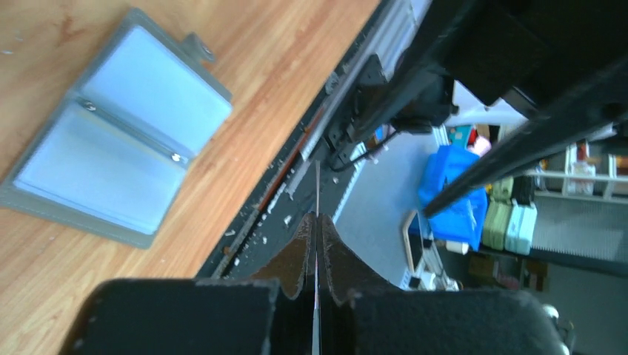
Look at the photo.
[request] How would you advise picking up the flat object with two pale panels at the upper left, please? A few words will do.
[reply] Grip it gently by its grey edge.
[request] The spot at pixel <542, 274> is how far from the camera?
[reply] 407.4 centimeters
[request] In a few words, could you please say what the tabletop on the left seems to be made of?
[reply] Light brown wood, or a wood-look surface
[request] What's the depth of the spot at pixel <100, 297> in this frame?
[reply] 3.3 centimeters
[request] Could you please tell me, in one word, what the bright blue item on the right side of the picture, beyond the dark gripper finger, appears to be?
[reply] Bag
[request] Guess how far the spot at pixel <598, 41> is from the lens.
[reply] 12.4 centimeters
[request] How far does the camera sit from the point at <118, 140>?
[reply] 23.2 centimeters
